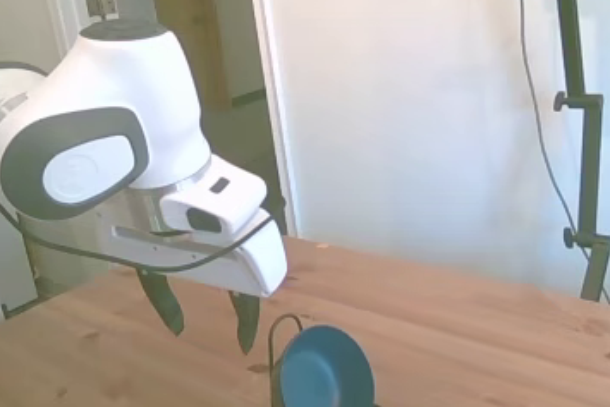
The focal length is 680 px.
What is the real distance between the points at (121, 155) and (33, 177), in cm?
6.5
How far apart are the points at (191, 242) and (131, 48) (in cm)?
19.9
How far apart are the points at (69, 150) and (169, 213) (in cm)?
12.0
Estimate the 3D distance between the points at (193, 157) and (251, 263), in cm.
10.7
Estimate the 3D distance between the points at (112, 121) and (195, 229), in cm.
13.5
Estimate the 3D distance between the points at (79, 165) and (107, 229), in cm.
18.5
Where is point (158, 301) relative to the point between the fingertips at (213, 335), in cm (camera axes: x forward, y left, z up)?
-0.8, 5.6, 3.8
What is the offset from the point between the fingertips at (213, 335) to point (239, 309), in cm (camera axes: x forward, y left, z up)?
-5.9, -3.4, 4.2
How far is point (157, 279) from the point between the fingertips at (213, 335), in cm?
8.9
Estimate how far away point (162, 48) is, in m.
0.539
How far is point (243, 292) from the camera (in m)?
0.640
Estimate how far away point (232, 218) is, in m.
0.569
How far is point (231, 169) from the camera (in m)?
0.616
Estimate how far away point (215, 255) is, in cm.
61.8
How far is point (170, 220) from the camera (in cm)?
58.7
